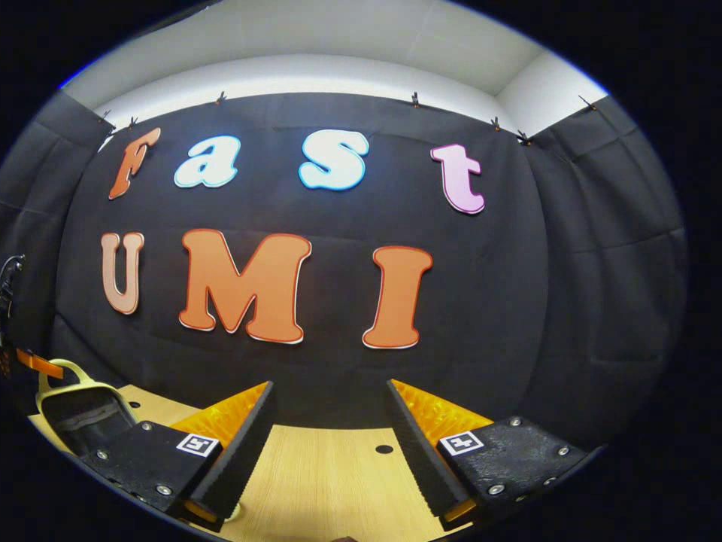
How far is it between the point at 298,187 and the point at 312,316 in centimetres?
35.7

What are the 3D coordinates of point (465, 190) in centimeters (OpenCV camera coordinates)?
(30.9, -25.9, 61.5)

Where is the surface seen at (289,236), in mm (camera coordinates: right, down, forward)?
(-164, -91, 536)

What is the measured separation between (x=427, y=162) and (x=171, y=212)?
0.743 meters

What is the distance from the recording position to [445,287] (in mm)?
593

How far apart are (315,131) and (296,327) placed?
0.605 metres

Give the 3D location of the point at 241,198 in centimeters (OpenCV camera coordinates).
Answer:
(-29.7, -21.3, 53.1)

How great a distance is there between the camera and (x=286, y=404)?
21.19 inches

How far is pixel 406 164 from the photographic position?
0.594 meters

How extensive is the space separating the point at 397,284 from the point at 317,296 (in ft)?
0.629

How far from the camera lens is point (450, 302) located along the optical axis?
59.5 cm

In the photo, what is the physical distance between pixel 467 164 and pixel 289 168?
523mm

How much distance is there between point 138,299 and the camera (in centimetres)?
46.7

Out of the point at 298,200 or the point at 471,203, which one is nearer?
the point at 298,200

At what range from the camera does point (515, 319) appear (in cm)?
62.6

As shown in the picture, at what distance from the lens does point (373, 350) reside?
0.563 metres

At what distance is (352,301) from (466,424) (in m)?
0.479

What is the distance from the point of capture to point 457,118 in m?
0.648

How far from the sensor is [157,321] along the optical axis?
47.8cm

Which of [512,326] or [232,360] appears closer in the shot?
[232,360]
